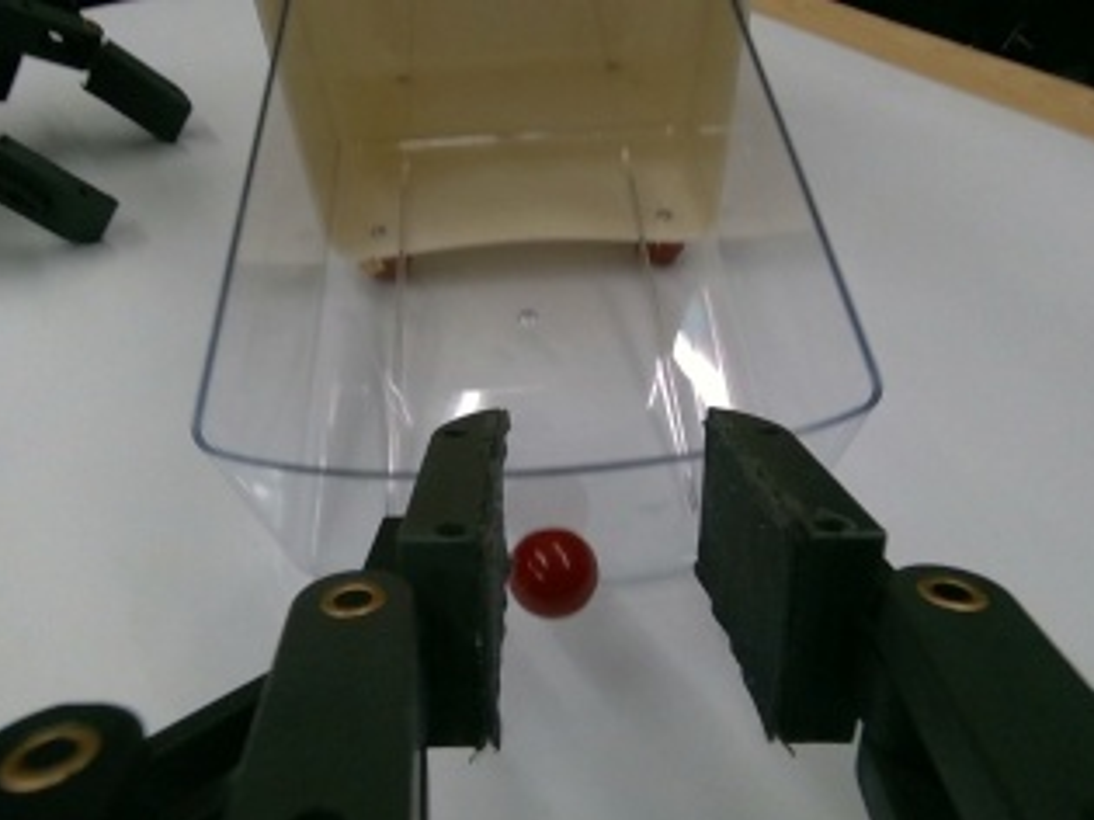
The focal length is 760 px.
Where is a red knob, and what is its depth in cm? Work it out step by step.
Location: (553, 575)
Endpoints: (555, 529), (555, 616)
Size in the image = 616 − 529 = 87 px
Actual size ≈ 1.4 cm
Distance from the camera = focal length × actual size / size in the image = 760 × 1.4 / 87 = 12.2 cm
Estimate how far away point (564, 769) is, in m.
0.148
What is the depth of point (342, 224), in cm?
25.7
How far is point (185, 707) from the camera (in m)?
0.158
